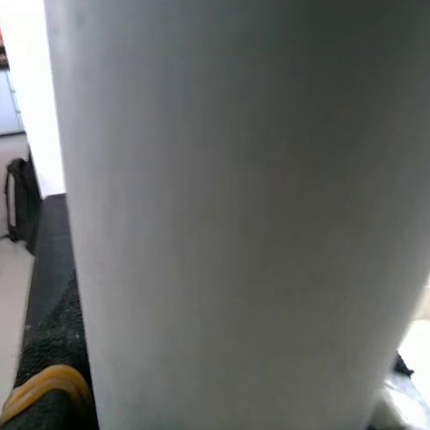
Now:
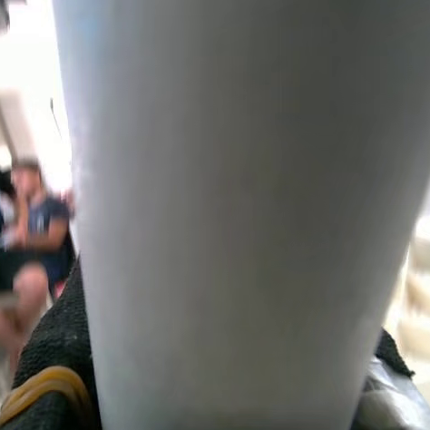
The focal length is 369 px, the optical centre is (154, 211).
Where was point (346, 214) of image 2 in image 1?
out of view
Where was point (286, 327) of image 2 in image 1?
out of view
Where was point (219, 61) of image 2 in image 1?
out of view
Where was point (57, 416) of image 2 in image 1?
on the gripper
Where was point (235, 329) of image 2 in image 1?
out of view
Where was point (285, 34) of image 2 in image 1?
out of view
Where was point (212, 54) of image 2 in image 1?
out of view
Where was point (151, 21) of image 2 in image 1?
out of view
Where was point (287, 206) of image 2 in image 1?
out of view
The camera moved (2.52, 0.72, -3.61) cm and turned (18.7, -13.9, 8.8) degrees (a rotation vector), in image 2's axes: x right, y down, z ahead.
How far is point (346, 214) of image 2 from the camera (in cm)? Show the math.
Match in image 1: out of view, so can't triangulate
Depth ~ 4.7 cm
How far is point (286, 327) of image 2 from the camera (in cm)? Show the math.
Match in image 1: out of view, so can't triangulate
Depth ~ 5.4 cm
